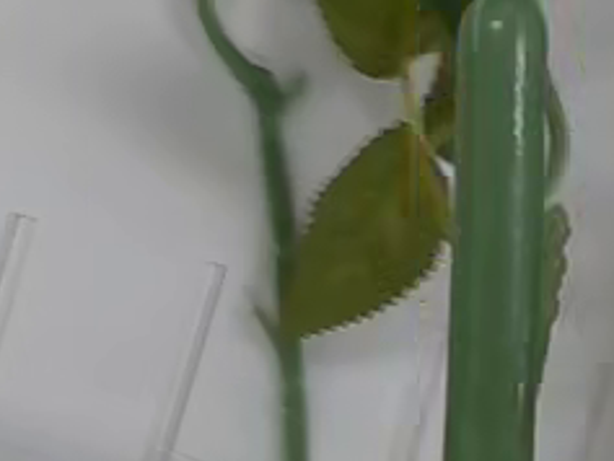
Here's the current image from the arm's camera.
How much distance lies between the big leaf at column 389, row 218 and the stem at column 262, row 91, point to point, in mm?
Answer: 48
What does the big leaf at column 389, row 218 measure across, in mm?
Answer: 28
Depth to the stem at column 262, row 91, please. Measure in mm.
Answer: 249
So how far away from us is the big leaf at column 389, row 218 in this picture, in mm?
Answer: 227
